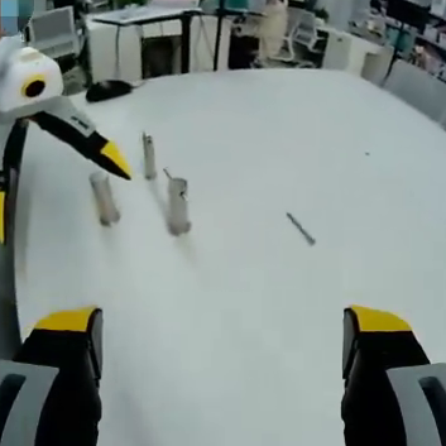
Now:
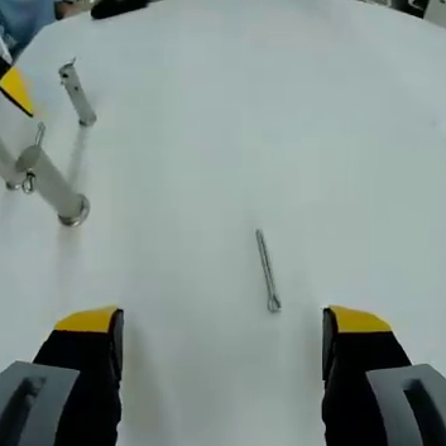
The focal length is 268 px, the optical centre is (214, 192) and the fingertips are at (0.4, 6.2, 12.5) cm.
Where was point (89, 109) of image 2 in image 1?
[153, 167]
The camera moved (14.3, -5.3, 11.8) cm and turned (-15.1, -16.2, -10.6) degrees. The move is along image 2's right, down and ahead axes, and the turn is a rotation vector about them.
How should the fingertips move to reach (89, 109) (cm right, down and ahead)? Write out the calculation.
Same point in image 1: (153, 167)
Lens distortion: too large to triangulate
Estimated depth ≈ 21.6 cm
Right of the camera ≈ -11.4 cm
Down from the camera ≈ -7.6 cm
From the fingertips = (right, down, depth) - fingertips = (-11.4, -7.6, 21.6) - (0.4, 6.2, 12.5) = (-11.8, -13.8, 9.1) cm
Between the fingers? no
